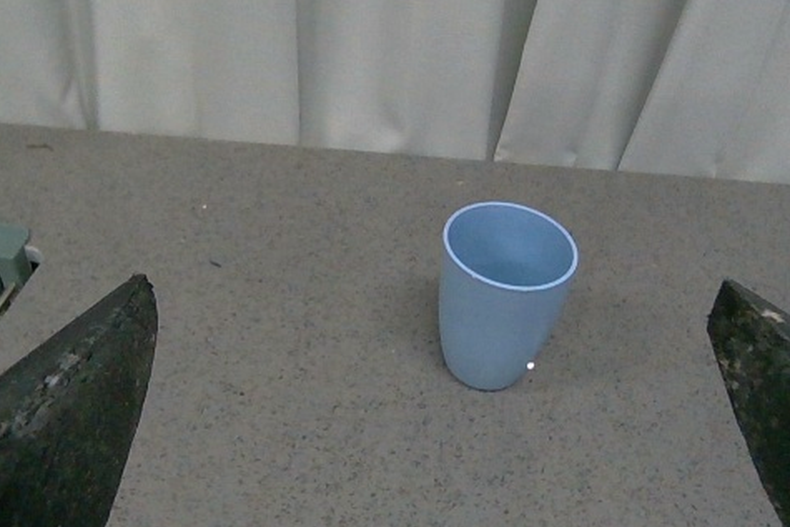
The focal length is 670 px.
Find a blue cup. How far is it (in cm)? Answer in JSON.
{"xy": [509, 261], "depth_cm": 43.8}
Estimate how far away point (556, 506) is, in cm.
36.5
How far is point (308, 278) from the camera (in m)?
0.50
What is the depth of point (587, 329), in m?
0.48
